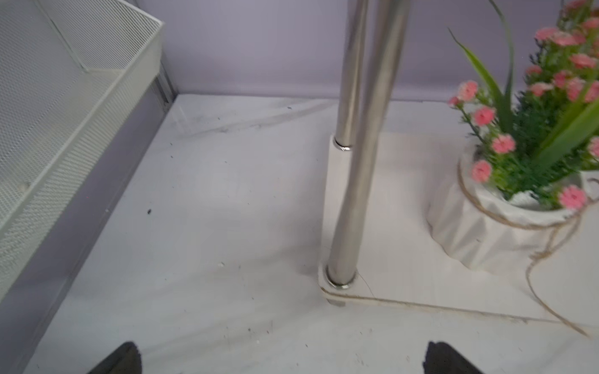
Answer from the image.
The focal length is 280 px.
point (90, 329) depth (from camera) (cm) ... 30.4
point (381, 198) z-depth (cm) ... 30.9
less depth (point (349, 307) vs point (165, 164)) ... point (349, 307)
